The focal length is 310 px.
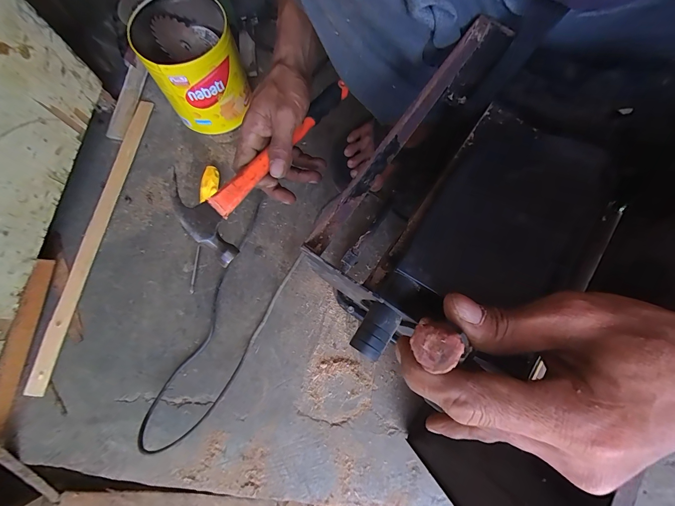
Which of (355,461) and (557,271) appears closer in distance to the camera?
(557,271)

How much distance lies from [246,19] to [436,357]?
752 mm

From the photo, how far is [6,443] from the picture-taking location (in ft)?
1.448

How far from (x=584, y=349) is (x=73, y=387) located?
628 millimetres

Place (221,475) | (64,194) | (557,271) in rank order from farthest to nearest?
1. (64,194)
2. (221,475)
3. (557,271)

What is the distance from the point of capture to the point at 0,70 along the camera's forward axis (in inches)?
15.74

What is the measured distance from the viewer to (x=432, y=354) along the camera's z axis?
0.138 metres

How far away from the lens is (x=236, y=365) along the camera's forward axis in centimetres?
48.4

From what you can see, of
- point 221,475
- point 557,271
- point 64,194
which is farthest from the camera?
point 64,194

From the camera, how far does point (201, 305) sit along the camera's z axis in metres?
0.508

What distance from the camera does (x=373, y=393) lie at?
481 mm

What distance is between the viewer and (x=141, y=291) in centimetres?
50.9

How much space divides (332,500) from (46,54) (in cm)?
78.9

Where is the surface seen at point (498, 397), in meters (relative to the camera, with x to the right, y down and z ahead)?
(0.066, 0.059, 0.127)

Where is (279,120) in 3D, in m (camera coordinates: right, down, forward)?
(-0.058, -0.133, 0.307)

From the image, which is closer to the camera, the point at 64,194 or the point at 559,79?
the point at 559,79

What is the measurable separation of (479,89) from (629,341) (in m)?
0.343

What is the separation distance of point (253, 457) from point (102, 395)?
24.7cm

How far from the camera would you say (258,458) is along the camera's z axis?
45.5 cm

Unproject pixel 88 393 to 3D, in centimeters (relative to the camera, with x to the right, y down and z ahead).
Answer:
(-37.8, 21.3, 46.7)

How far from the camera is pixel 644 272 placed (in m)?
0.250

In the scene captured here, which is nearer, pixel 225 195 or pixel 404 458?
pixel 225 195

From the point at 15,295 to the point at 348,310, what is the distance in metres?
0.486
